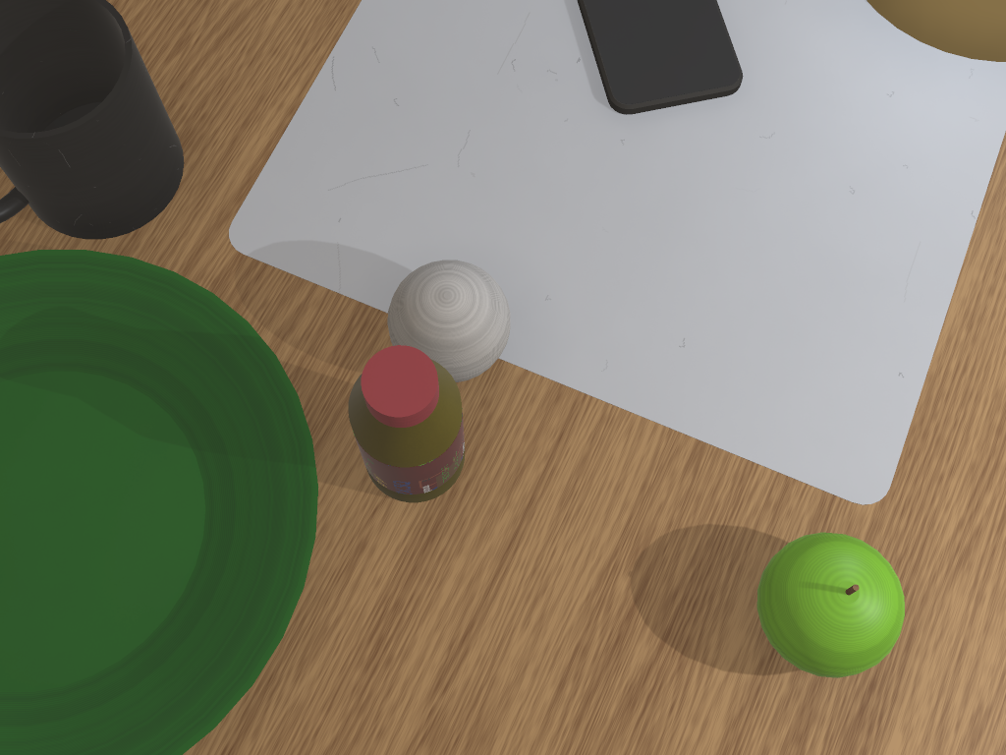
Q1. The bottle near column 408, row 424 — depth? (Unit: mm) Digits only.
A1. 454

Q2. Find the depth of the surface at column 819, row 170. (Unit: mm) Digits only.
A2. 597

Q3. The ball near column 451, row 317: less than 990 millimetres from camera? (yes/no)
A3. yes

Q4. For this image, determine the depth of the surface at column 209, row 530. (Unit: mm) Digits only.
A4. 522

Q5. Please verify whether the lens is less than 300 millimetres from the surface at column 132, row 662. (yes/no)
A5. no

